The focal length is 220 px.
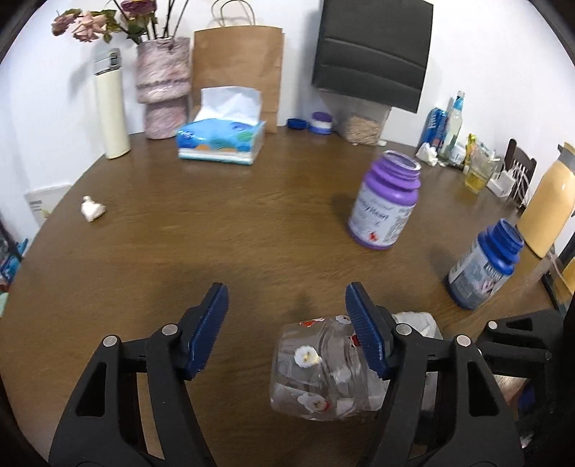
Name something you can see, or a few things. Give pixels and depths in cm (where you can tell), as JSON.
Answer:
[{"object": "yellow jug", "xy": [550, 201]}, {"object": "tissue box", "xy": [220, 138], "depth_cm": 30.6}, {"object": "purple bottle", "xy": [386, 205], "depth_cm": 19.3}, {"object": "clear plastic cup", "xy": [323, 370]}, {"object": "brown table", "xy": [216, 230], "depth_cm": 22.6}, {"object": "blue bottle", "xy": [483, 266]}]

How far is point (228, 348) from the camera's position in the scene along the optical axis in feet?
0.453

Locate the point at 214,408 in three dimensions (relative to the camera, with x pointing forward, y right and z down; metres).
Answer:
(0.103, -0.047, 0.117)

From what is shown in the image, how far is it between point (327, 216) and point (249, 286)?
0.438 ft

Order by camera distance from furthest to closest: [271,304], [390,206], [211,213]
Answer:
[211,213] → [390,206] → [271,304]

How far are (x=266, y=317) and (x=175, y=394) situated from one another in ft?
0.398

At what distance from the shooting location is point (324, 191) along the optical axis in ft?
1.011

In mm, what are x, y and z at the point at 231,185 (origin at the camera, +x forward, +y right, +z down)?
(292, -74, -59)

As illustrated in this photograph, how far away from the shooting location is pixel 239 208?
0.841 feet

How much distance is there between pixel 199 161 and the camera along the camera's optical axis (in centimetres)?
34.0

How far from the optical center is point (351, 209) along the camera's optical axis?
0.930 ft

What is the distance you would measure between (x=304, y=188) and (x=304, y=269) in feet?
0.466

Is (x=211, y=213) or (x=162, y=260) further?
(x=211, y=213)

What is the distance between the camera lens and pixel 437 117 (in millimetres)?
514

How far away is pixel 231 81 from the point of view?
391mm

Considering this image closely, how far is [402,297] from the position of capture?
18.6 cm

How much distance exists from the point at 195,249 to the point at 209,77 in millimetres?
404

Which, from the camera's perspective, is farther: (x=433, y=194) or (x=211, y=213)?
(x=433, y=194)
